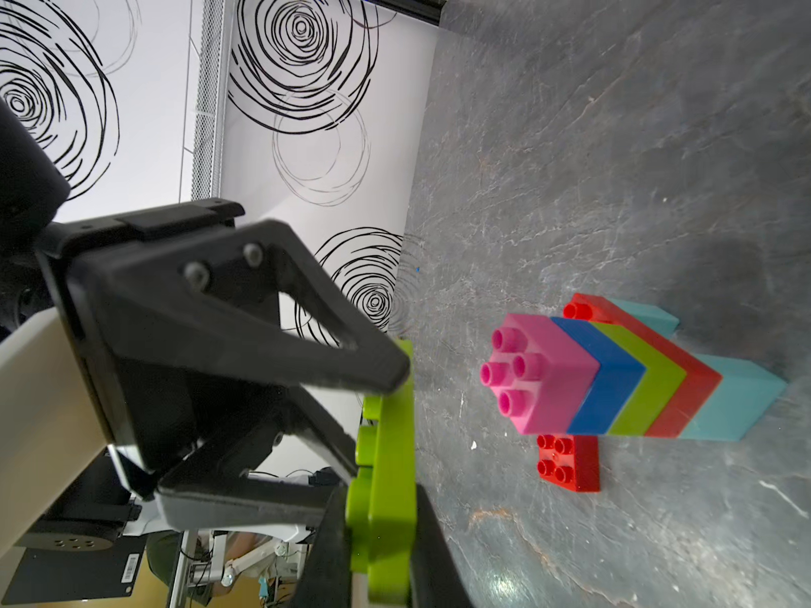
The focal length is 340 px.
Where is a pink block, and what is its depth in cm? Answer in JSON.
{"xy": [538, 372], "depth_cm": 11.6}
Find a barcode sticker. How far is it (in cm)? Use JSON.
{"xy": [132, 558], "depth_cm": 80.5}
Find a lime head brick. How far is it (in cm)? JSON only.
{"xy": [663, 376], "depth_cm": 12.5}
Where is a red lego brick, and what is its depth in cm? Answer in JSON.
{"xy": [568, 465], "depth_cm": 21.7}
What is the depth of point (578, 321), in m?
0.141
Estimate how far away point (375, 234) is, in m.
0.725
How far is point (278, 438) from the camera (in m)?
0.151
